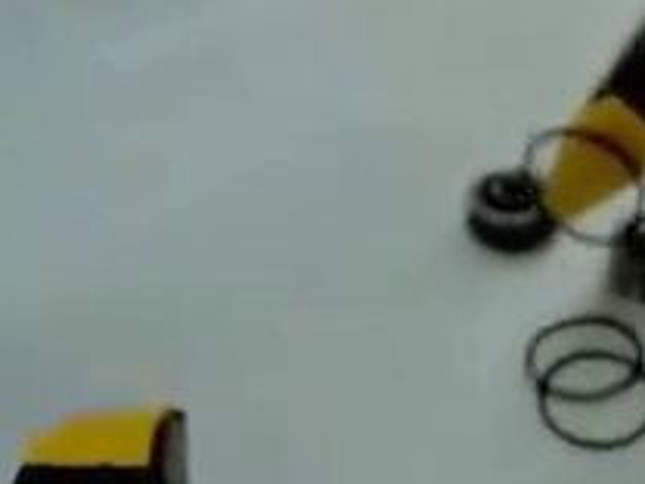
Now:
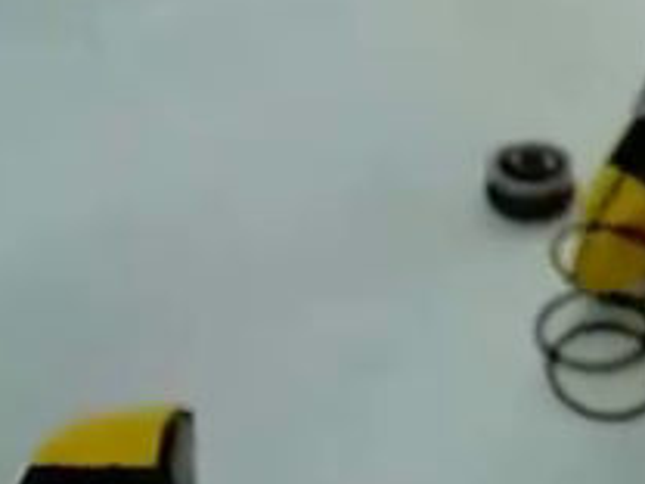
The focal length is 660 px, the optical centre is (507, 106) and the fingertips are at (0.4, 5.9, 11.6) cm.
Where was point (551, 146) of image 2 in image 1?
[531, 177]
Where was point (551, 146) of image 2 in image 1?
[531, 177]
